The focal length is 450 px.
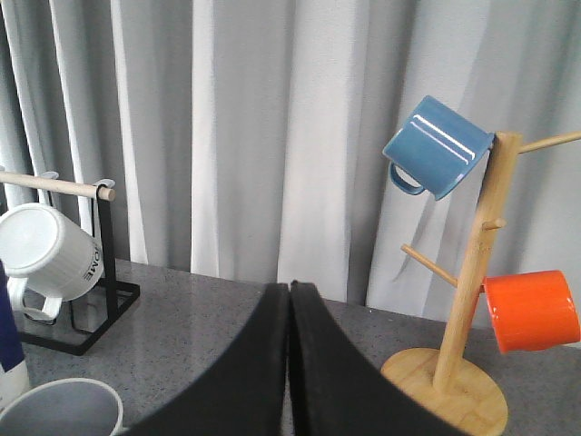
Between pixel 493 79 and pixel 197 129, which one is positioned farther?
pixel 197 129

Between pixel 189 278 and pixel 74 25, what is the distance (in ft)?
1.248

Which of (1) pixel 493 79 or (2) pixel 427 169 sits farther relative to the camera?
(1) pixel 493 79

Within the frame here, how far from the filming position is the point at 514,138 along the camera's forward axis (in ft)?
1.227

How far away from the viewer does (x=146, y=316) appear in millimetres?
578

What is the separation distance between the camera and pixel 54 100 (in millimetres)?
669

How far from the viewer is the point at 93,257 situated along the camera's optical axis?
1.669ft

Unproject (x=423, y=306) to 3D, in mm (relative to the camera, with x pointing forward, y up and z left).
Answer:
(614, -135, -186)

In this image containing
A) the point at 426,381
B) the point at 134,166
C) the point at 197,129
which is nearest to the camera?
the point at 426,381

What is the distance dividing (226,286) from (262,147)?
21.0 cm

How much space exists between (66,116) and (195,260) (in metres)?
0.273

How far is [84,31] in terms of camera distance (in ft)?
2.024

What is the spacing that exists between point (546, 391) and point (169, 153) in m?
0.567

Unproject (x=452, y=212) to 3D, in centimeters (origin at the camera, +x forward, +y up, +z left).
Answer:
(55.5, -0.6, -20.4)

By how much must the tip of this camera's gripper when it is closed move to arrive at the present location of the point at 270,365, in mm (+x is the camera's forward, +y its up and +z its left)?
(-36, 4, 6)

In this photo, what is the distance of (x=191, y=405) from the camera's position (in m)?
0.067

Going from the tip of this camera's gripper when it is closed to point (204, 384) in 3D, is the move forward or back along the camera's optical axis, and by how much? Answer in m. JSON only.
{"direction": "back", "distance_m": 0.043}

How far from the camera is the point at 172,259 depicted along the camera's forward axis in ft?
2.380

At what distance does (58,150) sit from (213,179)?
27.7 cm

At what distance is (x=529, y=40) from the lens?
494mm

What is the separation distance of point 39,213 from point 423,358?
0.444 m

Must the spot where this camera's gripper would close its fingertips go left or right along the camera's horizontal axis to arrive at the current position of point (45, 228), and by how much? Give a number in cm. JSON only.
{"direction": "left", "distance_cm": 24.2}

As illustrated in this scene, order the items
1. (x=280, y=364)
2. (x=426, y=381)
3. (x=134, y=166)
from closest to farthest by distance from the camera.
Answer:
(x=280, y=364) < (x=426, y=381) < (x=134, y=166)

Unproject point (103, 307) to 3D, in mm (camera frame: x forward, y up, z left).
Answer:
(574, -127, 235)

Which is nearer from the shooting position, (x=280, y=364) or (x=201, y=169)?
(x=280, y=364)

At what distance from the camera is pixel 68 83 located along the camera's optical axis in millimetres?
616

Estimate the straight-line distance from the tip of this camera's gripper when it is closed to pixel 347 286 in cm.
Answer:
54.4
